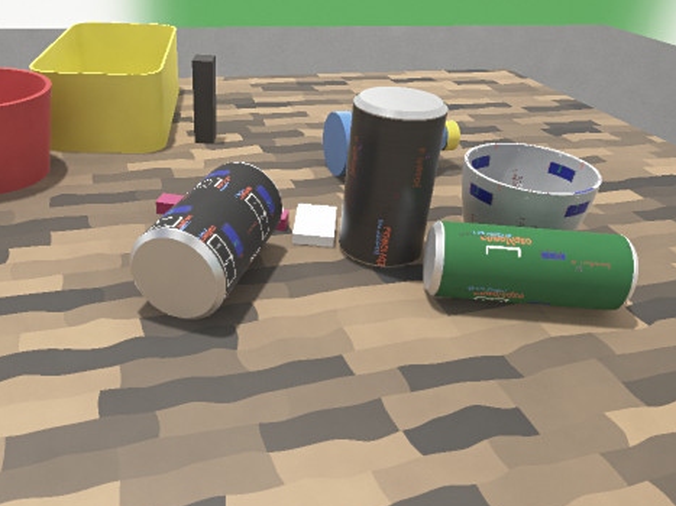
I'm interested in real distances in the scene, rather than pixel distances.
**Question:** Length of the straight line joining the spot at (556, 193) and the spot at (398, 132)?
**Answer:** Roughly 19.1cm

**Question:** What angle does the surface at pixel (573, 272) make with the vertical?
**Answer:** Roughly 25°

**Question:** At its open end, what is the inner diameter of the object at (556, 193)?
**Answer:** Roughly 9.8cm

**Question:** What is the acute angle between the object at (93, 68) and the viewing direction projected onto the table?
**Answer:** Roughly 11°

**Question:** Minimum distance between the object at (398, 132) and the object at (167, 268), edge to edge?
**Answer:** Roughly 4.6cm

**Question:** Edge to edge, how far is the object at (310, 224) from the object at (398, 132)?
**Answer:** Roughly 0.4cm

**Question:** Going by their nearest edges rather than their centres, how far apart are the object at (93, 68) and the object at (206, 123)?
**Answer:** Roughly 2.9cm

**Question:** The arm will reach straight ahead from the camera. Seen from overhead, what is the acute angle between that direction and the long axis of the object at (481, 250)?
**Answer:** Roughly 88°

